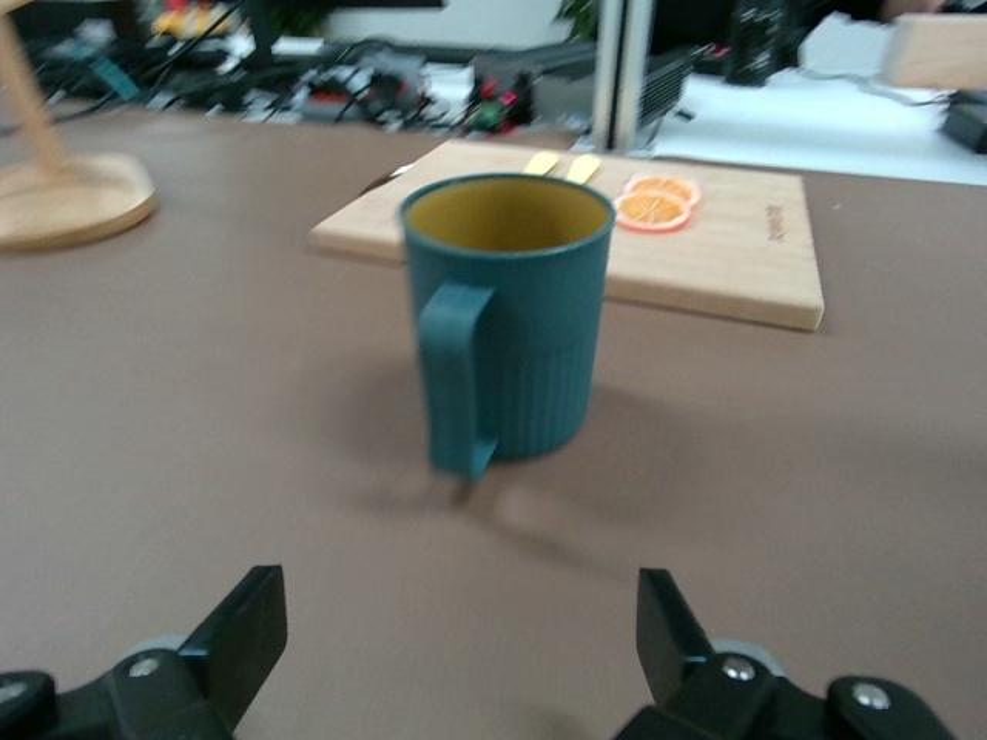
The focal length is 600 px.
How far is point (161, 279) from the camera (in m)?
0.391
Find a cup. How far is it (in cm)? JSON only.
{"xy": [505, 324], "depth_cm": 20.9}
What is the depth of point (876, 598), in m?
0.201
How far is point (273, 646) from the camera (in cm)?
14.3
